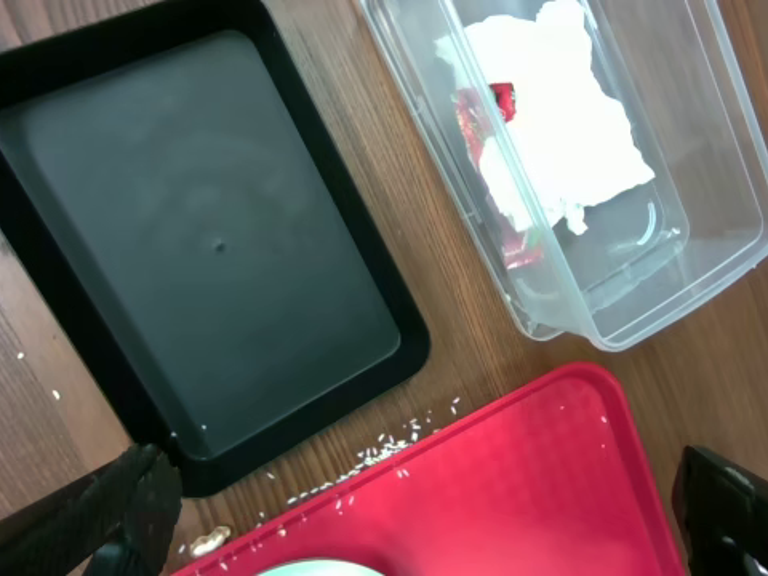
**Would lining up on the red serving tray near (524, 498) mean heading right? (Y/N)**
Y

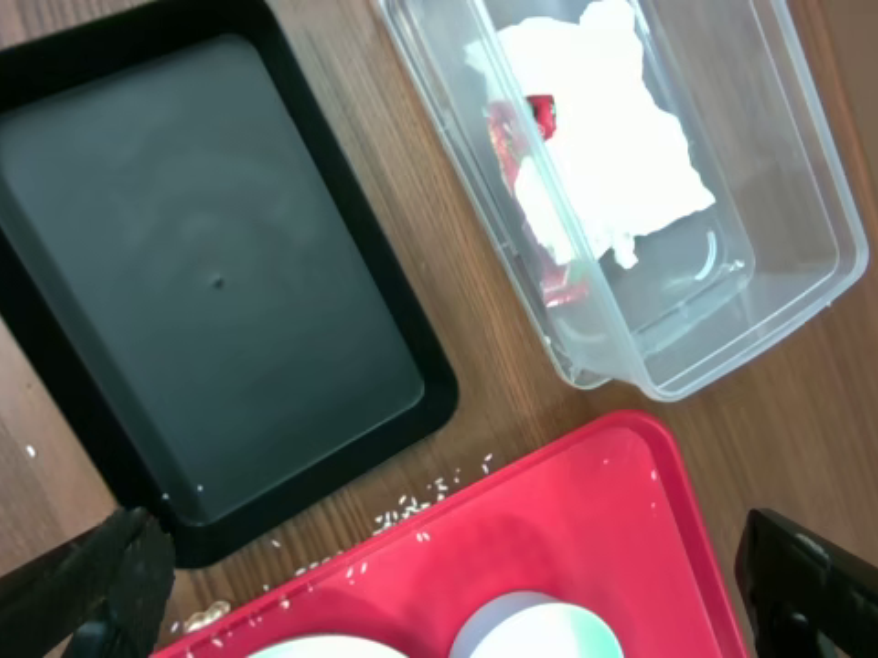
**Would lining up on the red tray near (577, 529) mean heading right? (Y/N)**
Y

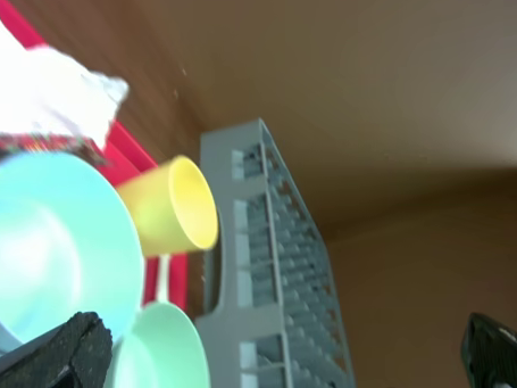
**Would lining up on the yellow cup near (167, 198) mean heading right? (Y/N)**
N

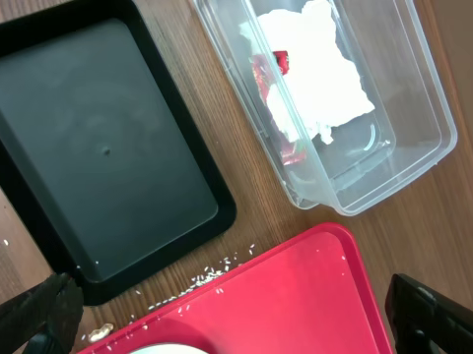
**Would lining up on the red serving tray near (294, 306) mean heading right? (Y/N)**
Y

